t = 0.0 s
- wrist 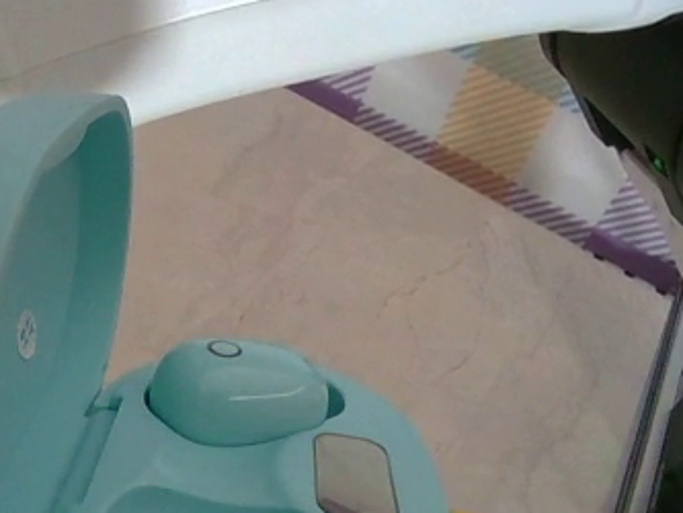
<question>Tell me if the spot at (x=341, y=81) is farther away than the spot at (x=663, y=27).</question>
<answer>yes</answer>
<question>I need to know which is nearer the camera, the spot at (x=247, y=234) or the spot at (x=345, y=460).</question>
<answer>spot at (x=345, y=460)</answer>
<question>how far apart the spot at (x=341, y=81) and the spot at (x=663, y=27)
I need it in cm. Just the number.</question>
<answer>64.0</answer>
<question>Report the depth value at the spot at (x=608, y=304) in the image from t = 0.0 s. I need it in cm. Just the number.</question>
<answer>67.6</answer>
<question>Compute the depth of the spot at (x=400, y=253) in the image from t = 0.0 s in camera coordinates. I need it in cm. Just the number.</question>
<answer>63.5</answer>
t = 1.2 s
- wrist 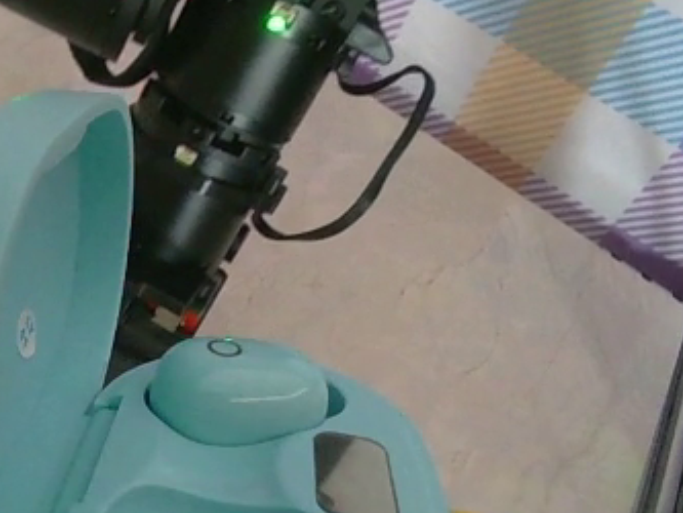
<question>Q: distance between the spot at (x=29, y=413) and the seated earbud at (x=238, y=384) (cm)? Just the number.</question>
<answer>2.3</answer>
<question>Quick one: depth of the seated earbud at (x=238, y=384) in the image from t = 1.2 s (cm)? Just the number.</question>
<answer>8.9</answer>
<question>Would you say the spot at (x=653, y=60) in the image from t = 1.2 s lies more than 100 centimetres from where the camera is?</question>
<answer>no</answer>
